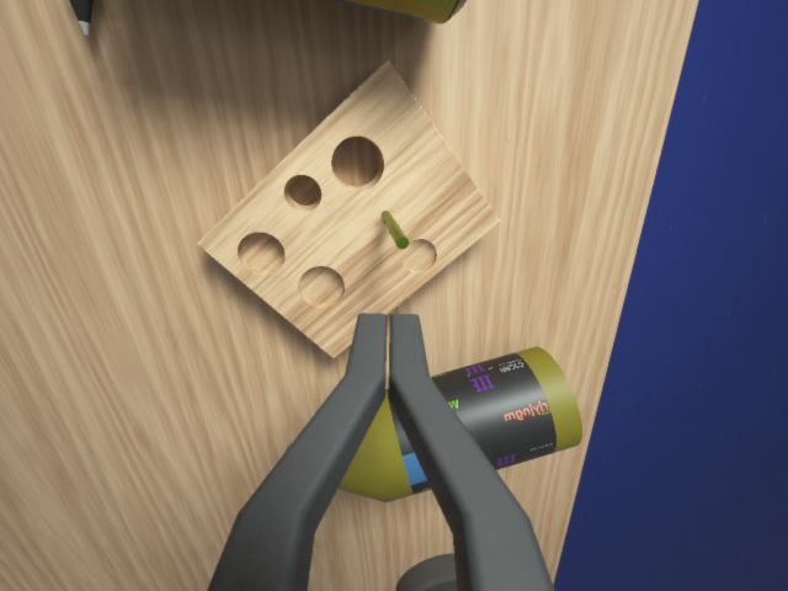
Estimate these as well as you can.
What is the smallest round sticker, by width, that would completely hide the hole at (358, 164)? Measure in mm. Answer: 24 mm.
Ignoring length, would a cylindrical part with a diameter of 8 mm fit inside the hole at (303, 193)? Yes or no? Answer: Yes.
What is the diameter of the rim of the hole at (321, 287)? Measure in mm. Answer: 24 mm.
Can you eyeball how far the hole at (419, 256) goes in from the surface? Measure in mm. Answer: 3 mm.
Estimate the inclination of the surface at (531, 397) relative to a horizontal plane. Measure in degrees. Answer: 50°.
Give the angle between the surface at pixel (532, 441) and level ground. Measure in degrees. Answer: 6°.
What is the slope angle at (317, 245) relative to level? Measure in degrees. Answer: 0°.
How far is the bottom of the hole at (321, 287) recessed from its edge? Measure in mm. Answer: 5 mm.
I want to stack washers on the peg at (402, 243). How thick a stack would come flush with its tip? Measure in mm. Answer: 48 mm.
